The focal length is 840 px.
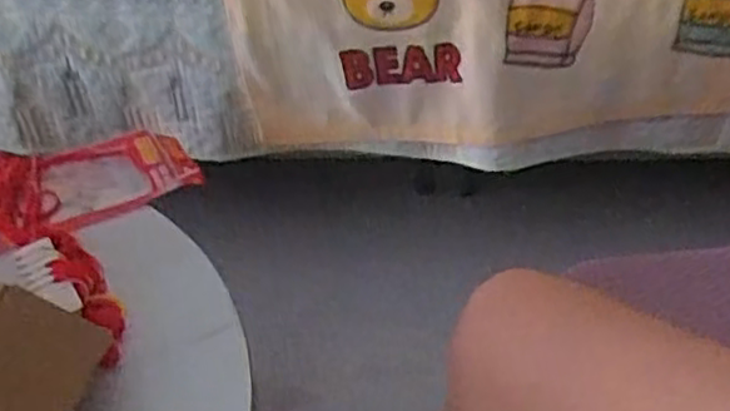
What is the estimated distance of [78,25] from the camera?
36.91 inches

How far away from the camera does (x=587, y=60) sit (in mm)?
960

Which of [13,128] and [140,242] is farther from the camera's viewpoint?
[13,128]

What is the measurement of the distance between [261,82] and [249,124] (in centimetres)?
6.0

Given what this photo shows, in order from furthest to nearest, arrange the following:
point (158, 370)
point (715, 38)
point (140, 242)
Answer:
point (715, 38) → point (140, 242) → point (158, 370)

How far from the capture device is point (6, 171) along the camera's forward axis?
0.788 m

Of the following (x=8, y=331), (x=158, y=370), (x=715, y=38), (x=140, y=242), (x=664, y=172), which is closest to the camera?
(x=8, y=331)

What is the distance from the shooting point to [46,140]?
1049 mm

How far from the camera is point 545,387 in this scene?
1.644ft

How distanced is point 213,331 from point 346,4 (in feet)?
1.374

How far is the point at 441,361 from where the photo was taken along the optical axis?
129.5 centimetres

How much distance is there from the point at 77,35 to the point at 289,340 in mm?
494

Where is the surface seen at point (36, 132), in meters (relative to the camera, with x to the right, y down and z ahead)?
(-0.381, -0.083, 1.039)

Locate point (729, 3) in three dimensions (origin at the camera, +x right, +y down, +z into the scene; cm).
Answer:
(41.1, -22.8, 93.2)

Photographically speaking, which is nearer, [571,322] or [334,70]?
[571,322]

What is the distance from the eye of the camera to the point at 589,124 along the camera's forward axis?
1003 millimetres

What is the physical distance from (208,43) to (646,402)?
66.0 centimetres

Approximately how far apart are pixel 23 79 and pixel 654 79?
28.12 inches

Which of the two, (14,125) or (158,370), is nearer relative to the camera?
(158,370)

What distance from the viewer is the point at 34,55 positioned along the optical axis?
0.960m

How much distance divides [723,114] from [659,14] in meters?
0.155

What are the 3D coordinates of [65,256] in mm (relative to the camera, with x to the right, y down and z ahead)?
(-244, 43, 718)

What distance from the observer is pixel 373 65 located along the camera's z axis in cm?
96.9
